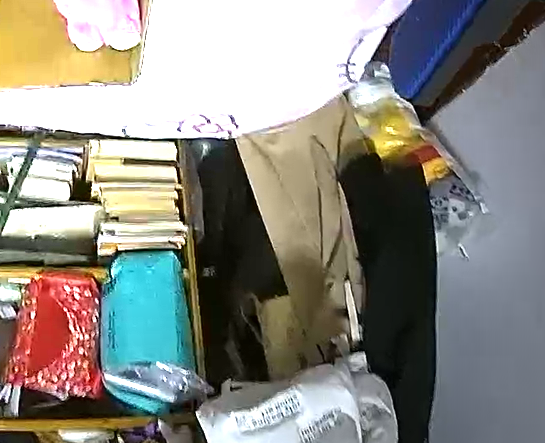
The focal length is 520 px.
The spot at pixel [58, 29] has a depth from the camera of 35.2cm.
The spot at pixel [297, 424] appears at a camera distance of 75.7cm.
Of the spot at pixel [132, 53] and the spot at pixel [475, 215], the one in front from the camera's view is the spot at pixel [132, 53].
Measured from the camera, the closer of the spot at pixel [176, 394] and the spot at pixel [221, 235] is the spot at pixel [176, 394].
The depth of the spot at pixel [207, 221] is 125.0cm.
